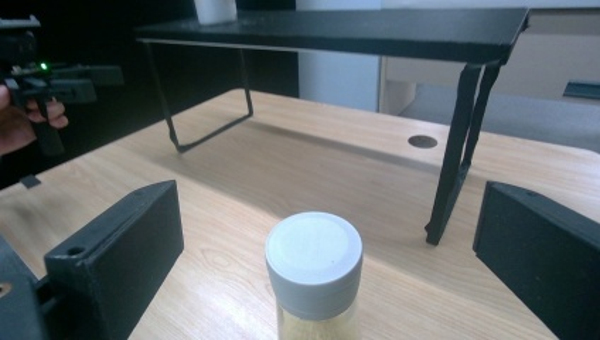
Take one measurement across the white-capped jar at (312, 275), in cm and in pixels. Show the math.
Real size ~ 6.2 cm
Edges: (269, 275), (360, 275)
Apparent size = 360 - 269 = 91 px
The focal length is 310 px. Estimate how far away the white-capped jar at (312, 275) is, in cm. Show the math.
Distance = focal length * real size / apparent size = 310 * 6.2 / 91 = 21.1 cm
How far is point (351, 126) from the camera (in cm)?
74.9
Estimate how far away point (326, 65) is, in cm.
201.0
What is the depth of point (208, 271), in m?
0.399
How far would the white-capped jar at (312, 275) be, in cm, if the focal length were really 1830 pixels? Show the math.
Distance = focal length * real size / apparent size = 1830 * 6.2 / 91 = 124.7 cm
